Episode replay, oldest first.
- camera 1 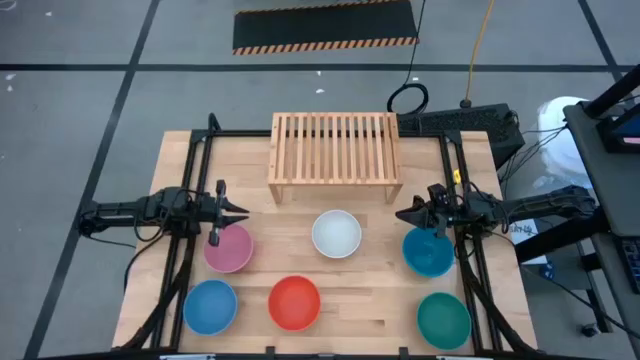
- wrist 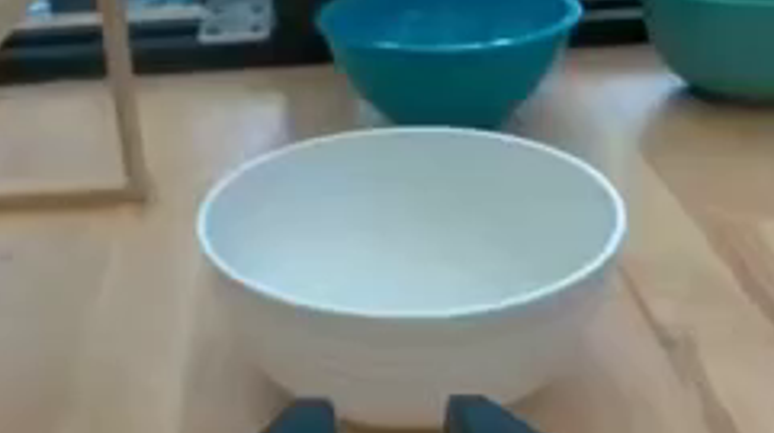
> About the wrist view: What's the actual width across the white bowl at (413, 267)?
0.127 meters
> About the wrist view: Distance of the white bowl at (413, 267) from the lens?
0.439 meters
